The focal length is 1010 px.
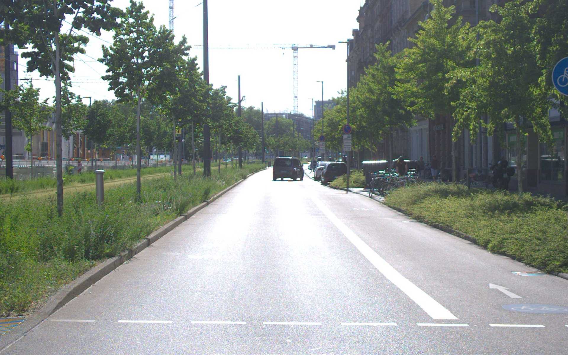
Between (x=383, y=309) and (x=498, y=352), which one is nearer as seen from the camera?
(x=498, y=352)

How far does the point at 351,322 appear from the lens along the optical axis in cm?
984

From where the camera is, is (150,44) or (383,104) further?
(383,104)

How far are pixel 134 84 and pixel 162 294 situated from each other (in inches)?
596

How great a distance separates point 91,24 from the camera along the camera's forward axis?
16056 millimetres

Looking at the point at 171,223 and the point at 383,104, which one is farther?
the point at 383,104

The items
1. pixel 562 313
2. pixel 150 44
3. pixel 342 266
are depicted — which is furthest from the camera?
pixel 150 44

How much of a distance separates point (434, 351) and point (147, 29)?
1971cm

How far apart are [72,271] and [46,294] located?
1605 millimetres

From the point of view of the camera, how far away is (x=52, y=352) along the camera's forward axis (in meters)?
8.06

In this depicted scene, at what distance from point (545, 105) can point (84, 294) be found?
1700 centimetres

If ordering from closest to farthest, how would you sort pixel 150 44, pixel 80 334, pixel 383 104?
pixel 80 334 < pixel 150 44 < pixel 383 104

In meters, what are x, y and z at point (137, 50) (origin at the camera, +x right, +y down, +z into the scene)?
(-3.72, -3.14, 25.96)

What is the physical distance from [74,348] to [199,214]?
18.9 metres

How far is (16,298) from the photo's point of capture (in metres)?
10.4

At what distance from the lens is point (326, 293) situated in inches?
471

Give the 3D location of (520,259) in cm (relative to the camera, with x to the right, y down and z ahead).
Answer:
(398, 142, 1692)

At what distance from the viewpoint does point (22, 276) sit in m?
11.8

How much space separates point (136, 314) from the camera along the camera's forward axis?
33.1ft

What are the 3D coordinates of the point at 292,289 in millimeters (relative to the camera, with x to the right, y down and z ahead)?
(121, 1378, 12194)

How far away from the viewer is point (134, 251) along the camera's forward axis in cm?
1513

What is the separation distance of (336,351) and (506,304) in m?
3.79

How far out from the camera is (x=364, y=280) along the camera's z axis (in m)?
13.4
